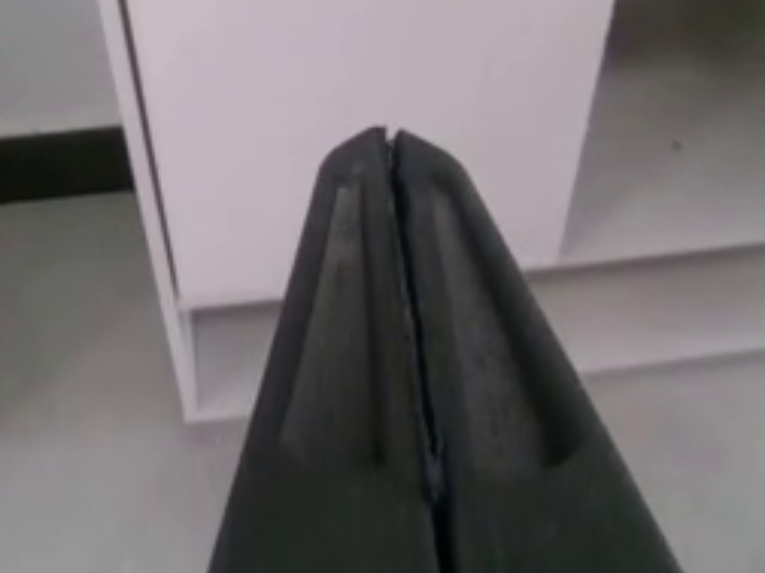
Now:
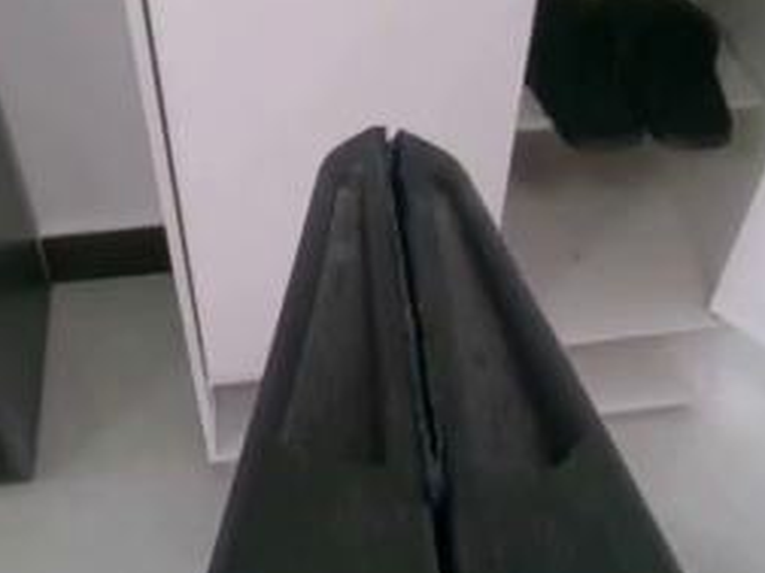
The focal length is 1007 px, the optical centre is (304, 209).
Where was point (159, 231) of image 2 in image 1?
[122, 143]
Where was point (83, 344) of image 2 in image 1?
[28, 278]
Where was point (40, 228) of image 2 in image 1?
out of view
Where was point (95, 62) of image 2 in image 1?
out of view
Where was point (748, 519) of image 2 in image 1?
out of view
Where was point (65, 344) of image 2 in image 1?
[3, 278]
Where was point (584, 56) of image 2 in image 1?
out of view
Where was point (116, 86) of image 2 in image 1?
out of view
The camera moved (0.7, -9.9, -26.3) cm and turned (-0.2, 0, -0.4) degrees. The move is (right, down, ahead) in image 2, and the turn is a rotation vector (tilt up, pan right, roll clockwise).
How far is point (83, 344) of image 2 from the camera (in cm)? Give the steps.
Match in image 1: (28, 278)
Lens distortion: small
Without the rotation = (28, 278) rotated by (0.2, 0, 0.4) degrees = (28, 273)
Shift in y = 273 - 344 = -71 px
Pixels from centre = 273 - 209 = 64 px
Depth = (focal length × move down - pixels from centre × move ahead) / shift = (1007 × (-9.9) - 64 × (-26.3)) / (-71) = (-9969.3 - (-1683.2)) / (-71) = -8286.1 / (-71) = 116.7 cm
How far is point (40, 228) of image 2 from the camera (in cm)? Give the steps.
Match in image 1: out of view, so can't triangulate
Depth by eye ≈ 118.2 cm
